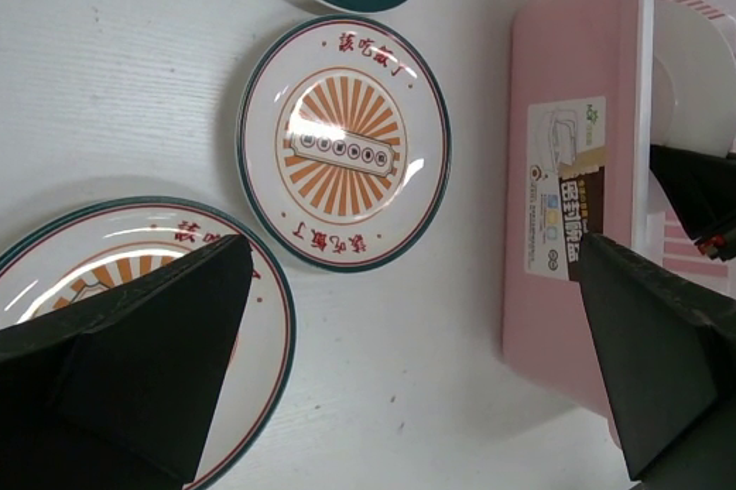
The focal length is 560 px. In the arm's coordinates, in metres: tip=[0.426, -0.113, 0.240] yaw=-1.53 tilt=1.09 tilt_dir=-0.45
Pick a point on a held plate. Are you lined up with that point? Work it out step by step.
Held plate: at (694, 85)
Where the gripper would land if lowered vertically: (163, 218)
Error right in the picture ≈ 0.330 m
Error up in the picture ≈ 0.094 m
Picture right, in the arm's axes = (cos(yaw), sin(yaw)) = (cos(-1.53), sin(-1.53)) = (0.041, -0.999)
Picture up, in the arm's axes = (-sin(yaw), cos(yaw)) = (0.999, 0.041)
Move = error right × picture right + error up × picture up = 0.330 × (0.041, -0.999) + 0.094 × (0.999, 0.041) = (0.107, -0.326) m
Target = tip + move = (0.426, -0.113) + (0.107, -0.326) = (0.533, -0.439) m
Distance to move = √(0.107² + (-0.326)²) = 0.343 m
Lined up (within 0.02 m)? 0.343 ≥ 0.02, so no
